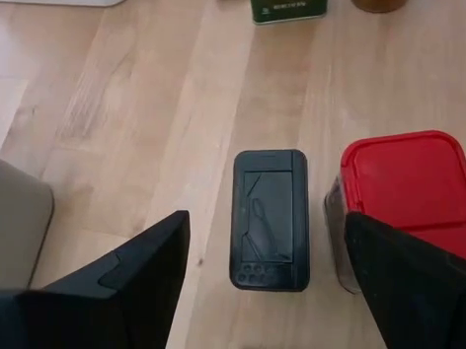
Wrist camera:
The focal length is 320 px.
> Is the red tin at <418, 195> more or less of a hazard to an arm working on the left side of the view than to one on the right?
Less
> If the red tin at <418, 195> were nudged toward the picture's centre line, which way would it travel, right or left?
Left
